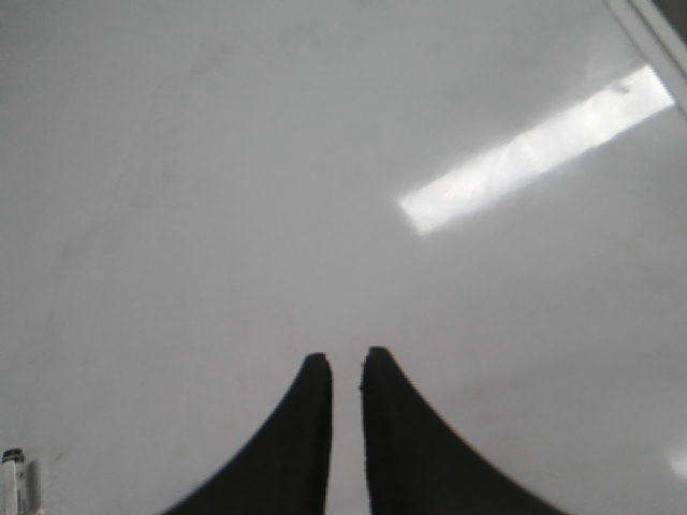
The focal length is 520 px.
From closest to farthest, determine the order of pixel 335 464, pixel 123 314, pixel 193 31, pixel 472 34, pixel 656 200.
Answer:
1. pixel 656 200
2. pixel 335 464
3. pixel 472 34
4. pixel 123 314
5. pixel 193 31

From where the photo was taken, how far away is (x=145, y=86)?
0.492 m

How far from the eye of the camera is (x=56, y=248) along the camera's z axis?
478mm

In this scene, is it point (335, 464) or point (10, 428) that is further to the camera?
point (10, 428)

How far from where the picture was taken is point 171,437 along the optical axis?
14.51 inches

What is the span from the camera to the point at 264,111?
418 mm

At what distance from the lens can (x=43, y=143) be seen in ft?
1.747

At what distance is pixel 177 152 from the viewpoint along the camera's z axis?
44.7cm

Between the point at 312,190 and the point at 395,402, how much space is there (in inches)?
11.25

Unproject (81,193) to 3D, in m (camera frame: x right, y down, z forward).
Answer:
(-0.244, -0.048, 0.485)

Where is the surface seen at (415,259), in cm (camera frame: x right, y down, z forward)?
(4.2, 0.8, 32.7)

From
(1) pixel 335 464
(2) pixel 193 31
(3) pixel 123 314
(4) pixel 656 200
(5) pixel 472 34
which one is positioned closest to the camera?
(4) pixel 656 200

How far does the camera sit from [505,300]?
29.7 cm

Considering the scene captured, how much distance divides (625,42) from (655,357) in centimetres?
18.1

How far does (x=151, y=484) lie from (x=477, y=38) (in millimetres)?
375

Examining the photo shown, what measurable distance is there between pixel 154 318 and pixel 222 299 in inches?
2.53

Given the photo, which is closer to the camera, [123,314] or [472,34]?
[472,34]

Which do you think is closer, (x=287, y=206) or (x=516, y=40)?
(x=516, y=40)

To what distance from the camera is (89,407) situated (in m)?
0.408

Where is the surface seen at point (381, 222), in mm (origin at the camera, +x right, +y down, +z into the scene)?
(22, -16, 345)

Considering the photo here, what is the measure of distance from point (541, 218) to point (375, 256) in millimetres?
103

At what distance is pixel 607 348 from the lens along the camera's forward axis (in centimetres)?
26.9

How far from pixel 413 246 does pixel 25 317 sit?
1.181 ft
